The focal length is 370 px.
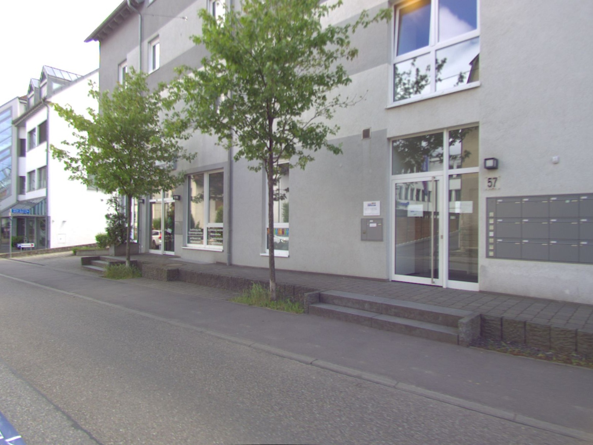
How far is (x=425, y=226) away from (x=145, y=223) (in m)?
11.2

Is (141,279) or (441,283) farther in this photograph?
(141,279)

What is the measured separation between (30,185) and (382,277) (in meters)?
32.2

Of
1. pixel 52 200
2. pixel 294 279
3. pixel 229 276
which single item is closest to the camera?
pixel 294 279

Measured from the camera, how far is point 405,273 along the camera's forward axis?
8443 millimetres

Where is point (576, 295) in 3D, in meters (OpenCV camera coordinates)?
(4.18, 1.06, 5.77)

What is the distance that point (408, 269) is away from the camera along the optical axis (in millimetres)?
8485

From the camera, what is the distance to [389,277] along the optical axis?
785cm

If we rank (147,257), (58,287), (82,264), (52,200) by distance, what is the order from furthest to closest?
(52,200)
(82,264)
(147,257)
(58,287)

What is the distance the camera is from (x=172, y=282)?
10291mm

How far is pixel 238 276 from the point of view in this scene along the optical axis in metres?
8.94

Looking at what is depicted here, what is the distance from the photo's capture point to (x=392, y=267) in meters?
7.90

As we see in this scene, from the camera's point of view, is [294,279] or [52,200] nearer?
[294,279]

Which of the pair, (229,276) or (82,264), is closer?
(229,276)

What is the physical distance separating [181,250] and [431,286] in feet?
29.8

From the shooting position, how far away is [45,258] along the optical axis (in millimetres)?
19456

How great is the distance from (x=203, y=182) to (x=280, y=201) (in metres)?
3.27

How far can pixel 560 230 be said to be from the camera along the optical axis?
5.93 meters

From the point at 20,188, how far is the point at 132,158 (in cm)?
2865

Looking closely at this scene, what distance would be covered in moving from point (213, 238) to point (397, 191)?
6.87m

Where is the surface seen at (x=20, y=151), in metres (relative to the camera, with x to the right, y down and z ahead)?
(-24.34, -6.07, 31.36)

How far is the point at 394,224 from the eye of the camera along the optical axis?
7.91 metres

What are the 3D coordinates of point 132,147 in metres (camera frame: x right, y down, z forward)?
(-5.15, -2.29, 11.38)
